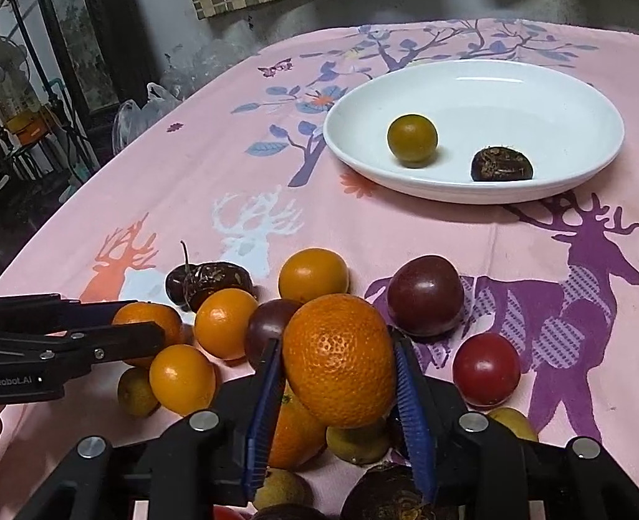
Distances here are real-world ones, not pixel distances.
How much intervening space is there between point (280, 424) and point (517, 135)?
0.286m

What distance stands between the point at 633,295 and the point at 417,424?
16.7cm

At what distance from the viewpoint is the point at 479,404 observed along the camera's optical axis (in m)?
0.143

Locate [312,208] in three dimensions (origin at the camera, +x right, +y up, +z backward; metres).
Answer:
(-0.005, 0.038, -0.282)

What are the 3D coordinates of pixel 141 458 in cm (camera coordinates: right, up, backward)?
(-3.8, -4.2, -6.8)

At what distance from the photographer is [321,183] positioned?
301 mm

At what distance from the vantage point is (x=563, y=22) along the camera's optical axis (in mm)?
733

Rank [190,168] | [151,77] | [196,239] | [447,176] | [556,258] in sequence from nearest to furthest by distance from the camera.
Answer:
[556,258] → [447,176] → [196,239] → [190,168] → [151,77]

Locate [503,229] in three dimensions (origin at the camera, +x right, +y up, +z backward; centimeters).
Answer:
(11.2, 1.8, -21.6)

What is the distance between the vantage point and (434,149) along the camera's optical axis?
0.876 feet

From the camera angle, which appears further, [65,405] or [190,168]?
[190,168]

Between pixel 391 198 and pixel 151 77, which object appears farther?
pixel 151 77

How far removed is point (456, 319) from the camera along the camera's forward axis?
16.9cm

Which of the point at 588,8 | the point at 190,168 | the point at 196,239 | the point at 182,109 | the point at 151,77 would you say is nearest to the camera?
the point at 196,239

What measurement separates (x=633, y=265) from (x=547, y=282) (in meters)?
0.060

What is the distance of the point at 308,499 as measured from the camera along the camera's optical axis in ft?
0.459

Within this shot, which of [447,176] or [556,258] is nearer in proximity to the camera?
[556,258]

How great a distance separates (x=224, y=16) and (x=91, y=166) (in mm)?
1245

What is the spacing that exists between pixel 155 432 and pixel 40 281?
0.266 meters

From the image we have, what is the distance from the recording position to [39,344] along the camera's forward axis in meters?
0.136

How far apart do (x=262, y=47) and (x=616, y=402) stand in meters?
1.410

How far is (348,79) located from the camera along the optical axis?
461mm

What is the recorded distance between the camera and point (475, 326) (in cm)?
17.9
